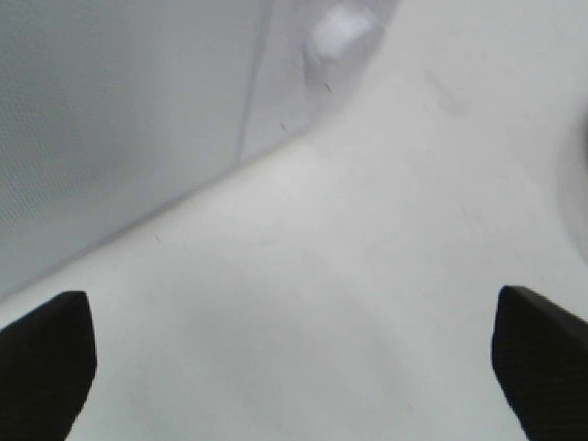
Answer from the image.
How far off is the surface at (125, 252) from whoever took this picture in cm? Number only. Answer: 29.3
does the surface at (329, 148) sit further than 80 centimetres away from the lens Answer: no
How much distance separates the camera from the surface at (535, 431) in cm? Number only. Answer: 10.7
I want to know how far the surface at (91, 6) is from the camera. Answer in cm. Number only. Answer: 14.4
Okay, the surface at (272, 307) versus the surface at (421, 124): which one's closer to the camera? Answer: surface at (272, 307)
